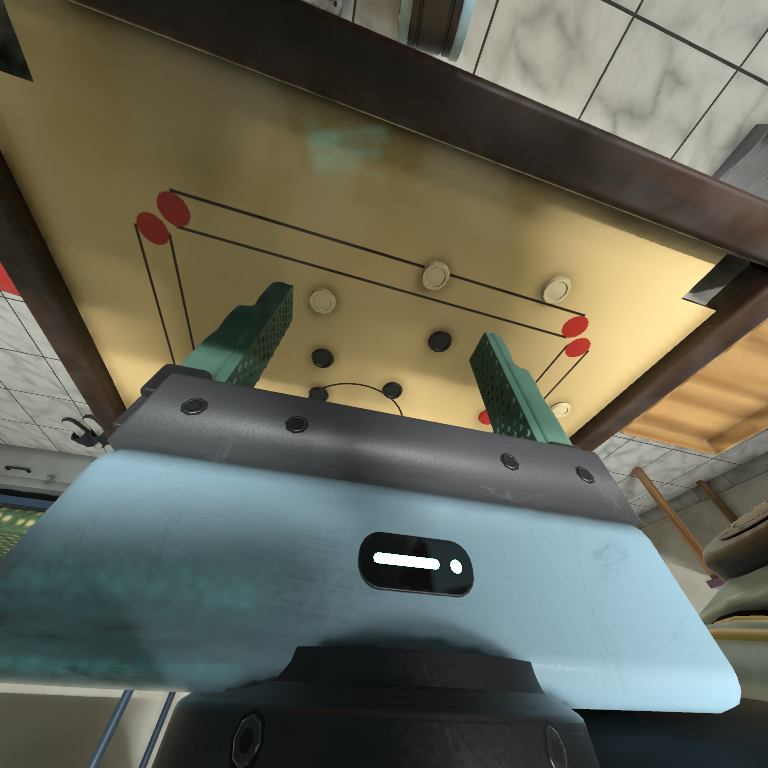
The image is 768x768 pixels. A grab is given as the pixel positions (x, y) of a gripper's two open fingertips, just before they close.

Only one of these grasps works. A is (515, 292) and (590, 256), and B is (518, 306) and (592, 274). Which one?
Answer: B

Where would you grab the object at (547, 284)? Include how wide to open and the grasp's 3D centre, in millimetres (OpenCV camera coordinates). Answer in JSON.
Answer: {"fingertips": [[527, 297], [581, 278]], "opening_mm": 56, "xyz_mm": [190, -107, 311]}

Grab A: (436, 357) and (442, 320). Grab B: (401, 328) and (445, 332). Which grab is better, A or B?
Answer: A

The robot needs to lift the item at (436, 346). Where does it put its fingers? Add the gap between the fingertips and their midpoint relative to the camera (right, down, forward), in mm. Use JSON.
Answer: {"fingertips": [[419, 344], [460, 334]], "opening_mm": 52, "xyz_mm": [72, -57, 358]}

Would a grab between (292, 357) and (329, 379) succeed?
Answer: No

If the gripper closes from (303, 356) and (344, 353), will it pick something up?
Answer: No

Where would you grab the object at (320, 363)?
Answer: [[316, 342], [329, 369]]

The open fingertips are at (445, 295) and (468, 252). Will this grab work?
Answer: No

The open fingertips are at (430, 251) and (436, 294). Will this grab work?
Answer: Yes

